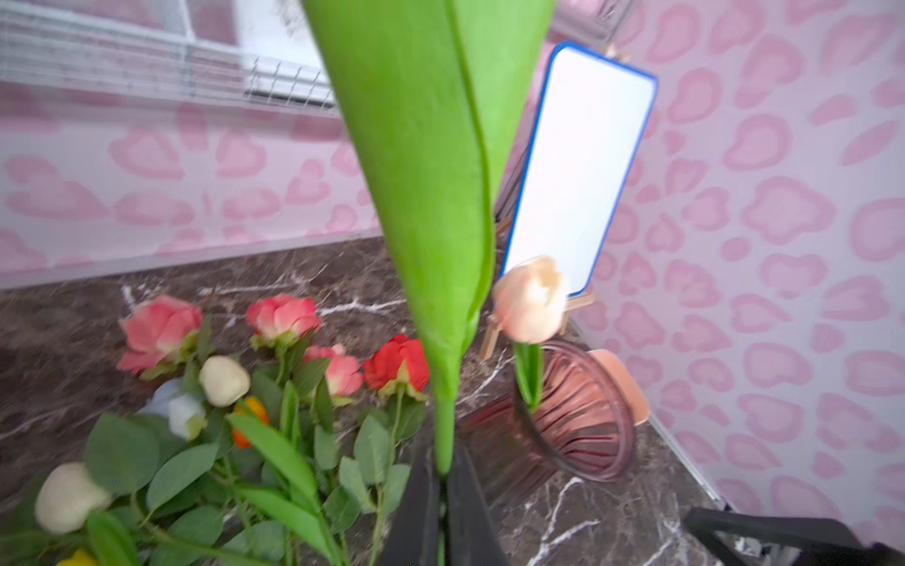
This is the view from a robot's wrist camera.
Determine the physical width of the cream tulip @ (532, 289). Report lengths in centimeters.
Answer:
I'd put it at 4 centimeters.
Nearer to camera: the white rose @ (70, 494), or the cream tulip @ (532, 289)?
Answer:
The cream tulip, by the look of it.
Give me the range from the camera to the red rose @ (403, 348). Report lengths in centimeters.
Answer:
It's about 38 centimeters away.
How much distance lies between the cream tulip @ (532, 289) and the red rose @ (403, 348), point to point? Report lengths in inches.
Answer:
Looks like 10 inches.
